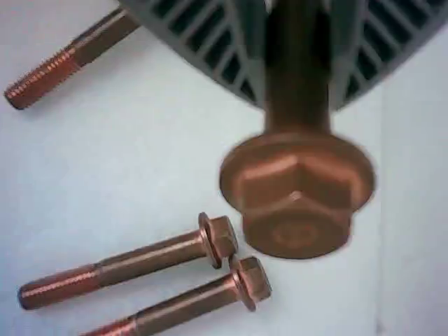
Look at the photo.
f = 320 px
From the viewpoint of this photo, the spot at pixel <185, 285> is 0.265 meters away.
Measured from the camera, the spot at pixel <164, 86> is 0.272 meters away.
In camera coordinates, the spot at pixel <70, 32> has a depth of 0.278 meters.
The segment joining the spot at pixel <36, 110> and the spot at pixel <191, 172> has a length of 0.153 meters.
